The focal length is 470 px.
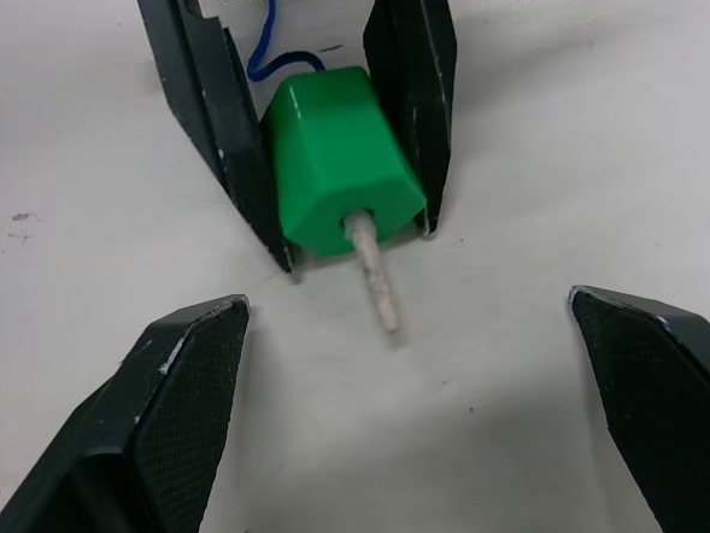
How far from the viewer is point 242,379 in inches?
3.96

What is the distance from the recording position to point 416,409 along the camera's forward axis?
9.5 centimetres

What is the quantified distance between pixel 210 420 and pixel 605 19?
14.6 cm

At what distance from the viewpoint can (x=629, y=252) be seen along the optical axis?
0.341 ft

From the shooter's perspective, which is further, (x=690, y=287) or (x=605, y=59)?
(x=605, y=59)

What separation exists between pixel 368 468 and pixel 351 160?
6.0cm

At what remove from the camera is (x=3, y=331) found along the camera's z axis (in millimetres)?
109

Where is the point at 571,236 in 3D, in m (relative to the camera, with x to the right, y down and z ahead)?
(0.049, -0.007, 0.106)

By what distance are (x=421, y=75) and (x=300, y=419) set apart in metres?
0.076

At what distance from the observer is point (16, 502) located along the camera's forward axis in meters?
0.053

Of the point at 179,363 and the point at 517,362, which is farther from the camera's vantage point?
the point at 517,362

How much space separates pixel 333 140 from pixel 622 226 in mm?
69

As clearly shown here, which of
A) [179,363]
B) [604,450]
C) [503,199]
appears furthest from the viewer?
[503,199]

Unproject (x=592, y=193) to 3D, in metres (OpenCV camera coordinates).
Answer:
(0.056, -0.017, 0.110)

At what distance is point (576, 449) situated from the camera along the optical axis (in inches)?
3.51

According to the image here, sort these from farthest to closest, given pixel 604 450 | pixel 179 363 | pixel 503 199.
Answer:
pixel 503 199
pixel 604 450
pixel 179 363

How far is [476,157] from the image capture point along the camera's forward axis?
4.58 inches

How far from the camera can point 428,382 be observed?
0.319 feet

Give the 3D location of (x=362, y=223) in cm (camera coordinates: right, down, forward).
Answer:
(0.1, -0.9, 9.6)

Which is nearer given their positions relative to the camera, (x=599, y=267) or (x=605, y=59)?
(x=599, y=267)

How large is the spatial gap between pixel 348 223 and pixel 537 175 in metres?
0.050

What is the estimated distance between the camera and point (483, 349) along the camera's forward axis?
0.325 feet

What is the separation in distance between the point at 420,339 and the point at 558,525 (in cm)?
4.3
